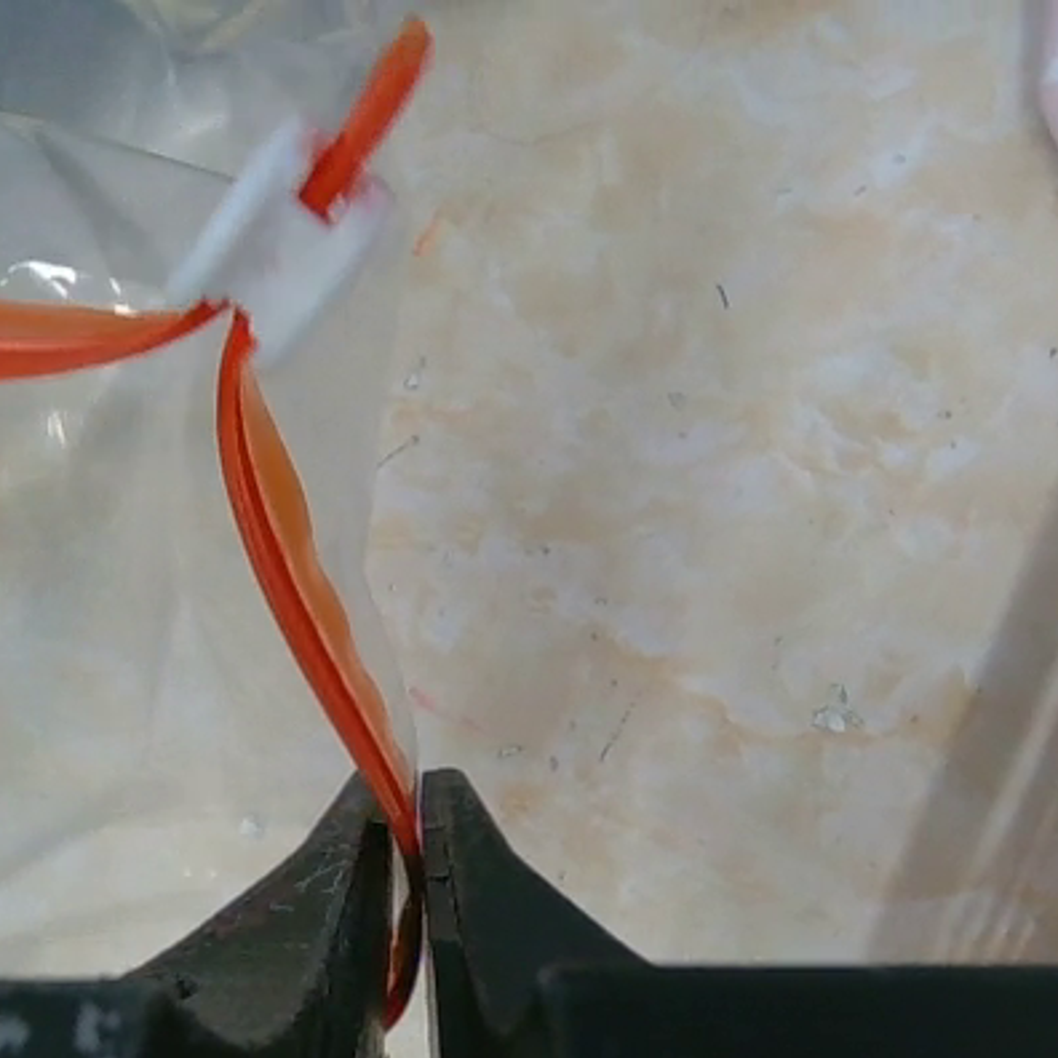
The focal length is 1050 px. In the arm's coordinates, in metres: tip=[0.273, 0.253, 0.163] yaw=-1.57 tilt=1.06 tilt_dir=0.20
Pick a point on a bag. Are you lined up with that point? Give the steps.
Bag: at (22, 613)
Spot straight below the gripper: (595, 803)
Gap right in the picture ≈ -0.194 m
Gap up in the picture ≈ 0.063 m
Picture right, in the arm's axes = (cos(yaw), sin(yaw)) = (cos(-1.57), sin(-1.57)) = (0.001, -1.000)
Picture up, in the arm's axes = (-sin(yaw), cos(yaw)) = (1.000, 0.001)
Move = gap right × picture right + gap up × picture up = -0.194 × (0.001, -1.000) + 0.063 × (1.000, 0.001) = (0.063, 0.194) m
Goal = tip + move = (0.273, 0.253) + (0.063, 0.194) = (0.336, 0.447) m
Length of the move = √(0.063² + 0.194²) = 0.204 m
Lined up (within 0.02 m)? 0.204 ≥ 0.02, so no
